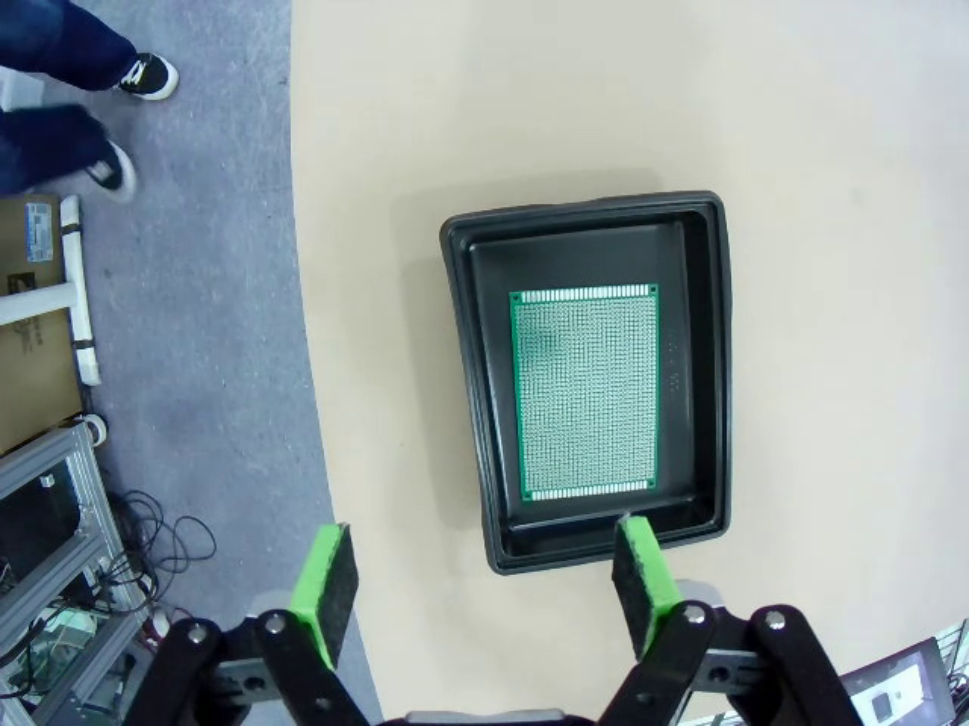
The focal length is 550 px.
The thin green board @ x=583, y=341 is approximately 7.8 cm in width.
